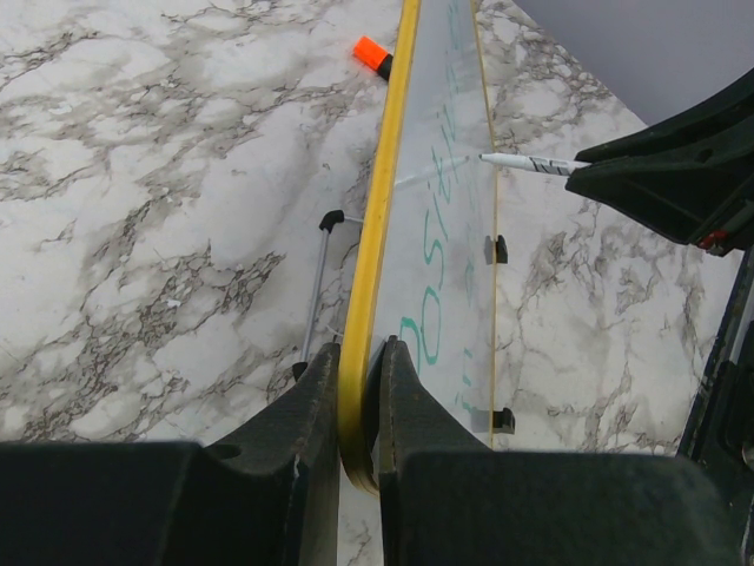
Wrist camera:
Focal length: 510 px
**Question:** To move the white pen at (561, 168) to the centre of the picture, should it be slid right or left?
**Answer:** left

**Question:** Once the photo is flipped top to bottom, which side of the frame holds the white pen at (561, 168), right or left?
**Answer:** right

